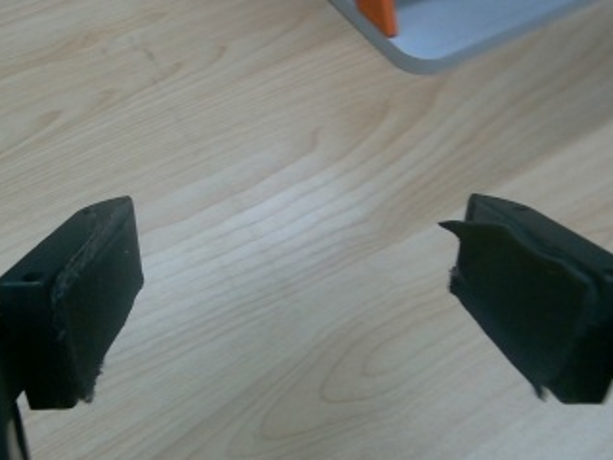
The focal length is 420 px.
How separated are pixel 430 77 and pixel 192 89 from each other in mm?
153

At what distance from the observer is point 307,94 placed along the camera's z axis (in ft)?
0.866

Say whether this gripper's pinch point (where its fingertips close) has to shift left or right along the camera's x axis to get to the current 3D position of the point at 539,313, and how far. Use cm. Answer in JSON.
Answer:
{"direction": "right", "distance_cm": 4.6}

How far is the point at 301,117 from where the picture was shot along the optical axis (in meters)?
0.255

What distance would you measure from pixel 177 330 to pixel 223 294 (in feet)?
0.089

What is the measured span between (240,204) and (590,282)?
175 millimetres

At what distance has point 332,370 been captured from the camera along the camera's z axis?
185 millimetres

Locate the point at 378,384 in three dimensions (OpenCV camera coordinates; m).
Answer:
(0.031, 0.067, 0.184)

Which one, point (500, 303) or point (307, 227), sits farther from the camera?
point (307, 227)

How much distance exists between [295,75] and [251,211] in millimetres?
106

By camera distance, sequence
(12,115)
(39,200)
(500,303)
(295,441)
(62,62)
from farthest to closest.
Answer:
1. (62,62)
2. (12,115)
3. (39,200)
4. (295,441)
5. (500,303)

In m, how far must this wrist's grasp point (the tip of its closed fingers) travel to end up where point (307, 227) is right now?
0.111

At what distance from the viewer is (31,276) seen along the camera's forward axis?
0.063m

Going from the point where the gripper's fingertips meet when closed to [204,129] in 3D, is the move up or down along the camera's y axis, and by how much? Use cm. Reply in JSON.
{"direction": "up", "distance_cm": 5.6}

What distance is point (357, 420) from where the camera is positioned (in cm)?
17.6

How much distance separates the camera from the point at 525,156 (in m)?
0.249

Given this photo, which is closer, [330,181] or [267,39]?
[330,181]

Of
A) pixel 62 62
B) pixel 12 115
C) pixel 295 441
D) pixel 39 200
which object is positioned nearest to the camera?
pixel 295 441

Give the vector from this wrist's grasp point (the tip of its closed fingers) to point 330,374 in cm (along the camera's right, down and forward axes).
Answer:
(1.5, 6.8, 7.6)

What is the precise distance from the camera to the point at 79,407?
170 mm

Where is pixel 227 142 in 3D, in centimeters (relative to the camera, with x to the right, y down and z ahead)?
(-4.7, -5.2, 24.3)

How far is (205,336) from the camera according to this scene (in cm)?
18.8

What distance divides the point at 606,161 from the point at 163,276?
0.252 meters

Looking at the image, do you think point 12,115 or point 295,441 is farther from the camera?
point 12,115

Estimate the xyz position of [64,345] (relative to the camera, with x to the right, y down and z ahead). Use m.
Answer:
(-0.040, 0.019, 0.065)

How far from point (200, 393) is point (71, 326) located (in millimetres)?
123

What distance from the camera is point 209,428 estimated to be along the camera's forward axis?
0.170 metres
